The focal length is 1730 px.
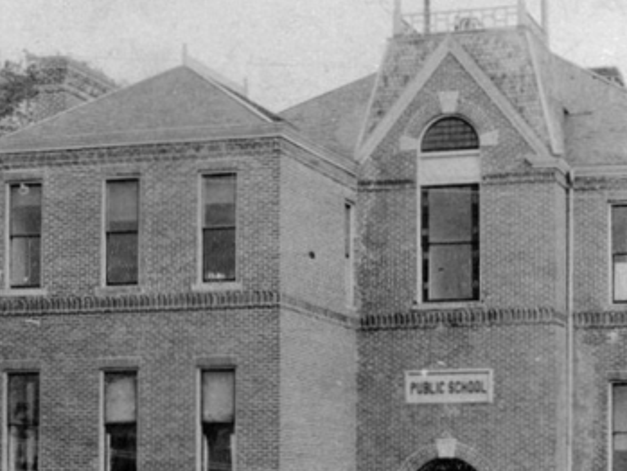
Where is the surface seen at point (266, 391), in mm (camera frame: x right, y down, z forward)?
(-780, 2593, 28880)

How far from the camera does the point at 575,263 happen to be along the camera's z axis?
32.8m

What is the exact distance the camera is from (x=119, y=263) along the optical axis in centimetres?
3033

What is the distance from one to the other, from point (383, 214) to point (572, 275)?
3757mm

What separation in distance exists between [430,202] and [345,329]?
2.92 m

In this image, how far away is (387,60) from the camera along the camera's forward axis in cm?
3404

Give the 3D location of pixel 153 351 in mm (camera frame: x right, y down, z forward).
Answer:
(-2744, 1989, 29745)

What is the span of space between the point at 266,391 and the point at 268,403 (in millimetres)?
211

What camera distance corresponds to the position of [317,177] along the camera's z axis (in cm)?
3108

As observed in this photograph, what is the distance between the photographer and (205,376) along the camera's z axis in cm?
2951

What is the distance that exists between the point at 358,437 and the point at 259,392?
13.5 ft

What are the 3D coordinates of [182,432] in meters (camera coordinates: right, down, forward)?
(-2.22, 3.34, 29.35)

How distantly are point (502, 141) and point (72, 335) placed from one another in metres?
8.74

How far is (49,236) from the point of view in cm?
3053

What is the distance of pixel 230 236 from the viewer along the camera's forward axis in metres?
29.7

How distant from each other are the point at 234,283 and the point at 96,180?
316cm

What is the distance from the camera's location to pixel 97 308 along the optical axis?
3015 centimetres

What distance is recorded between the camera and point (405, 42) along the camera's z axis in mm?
34079
